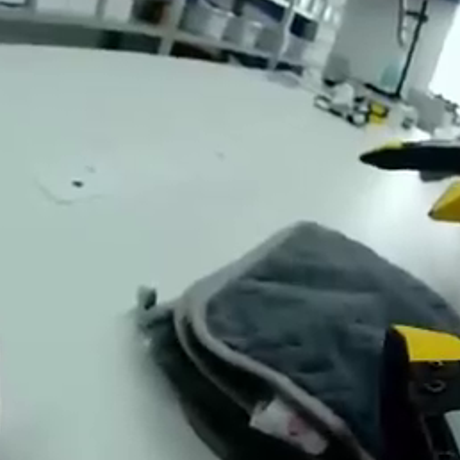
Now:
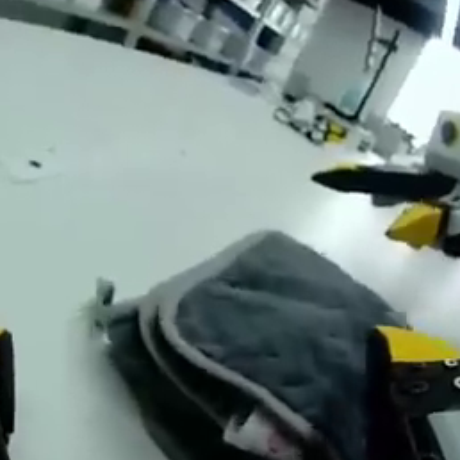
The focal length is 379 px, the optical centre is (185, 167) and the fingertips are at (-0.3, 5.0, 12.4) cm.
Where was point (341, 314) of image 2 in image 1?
[372, 299]
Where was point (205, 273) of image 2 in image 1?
[235, 271]
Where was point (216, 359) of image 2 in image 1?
[241, 350]
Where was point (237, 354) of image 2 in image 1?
[259, 345]
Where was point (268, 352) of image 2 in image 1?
[290, 341]
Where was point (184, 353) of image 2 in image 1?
[211, 347]
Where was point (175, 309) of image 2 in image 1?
[204, 307]
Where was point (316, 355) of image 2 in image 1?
[341, 343]
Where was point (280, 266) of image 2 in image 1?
[312, 257]
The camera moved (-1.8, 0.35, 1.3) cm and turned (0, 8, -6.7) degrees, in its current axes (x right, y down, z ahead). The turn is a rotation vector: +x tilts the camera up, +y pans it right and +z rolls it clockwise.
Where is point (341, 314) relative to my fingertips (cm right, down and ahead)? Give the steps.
Same point in image 1: (372, 299)
Lens distortion: too large to triangulate
Depth by eye ≈ 19.9 cm
Right of the camera ≈ 9.3 cm
Down from the camera ≈ 8.7 cm
Offset = (right, down, depth) - fingertips = (9.3, 8.7, 19.9) - (-0.3, 5.0, 12.4) = (9.6, 3.7, 7.5) cm
Is that point where the fingertips would close? no
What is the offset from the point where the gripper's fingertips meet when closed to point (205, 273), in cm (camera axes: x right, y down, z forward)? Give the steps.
Same point in image 1: (235, 271)
Lens distortion: small
With the camera's turn undone = (235, 271) rotated by (0, -8, 6.7) degrees = (170, 272)
Shift in x = 170 - 205 = -35 px
Pixels from centre = 170 - 185 = -15 px
Depth = (focal length × move right - pixels from centre × move ahead) / shift = (379 × (-1.8) - (-15) × 1.3) / (-35) = (-682.2 - (-19.5)) / (-35) = -662.7 / (-35) = 18.9 cm
Right of the camera ≈ 1.1 cm
Down from the camera ≈ 5.4 cm
Offset = (right, down, depth) - fingertips = (1.1, 5.4, 18.9) - (-0.3, 5.0, 12.4) = (1.4, 0.4, 6.5) cm
Is that point where the fingertips would close? no
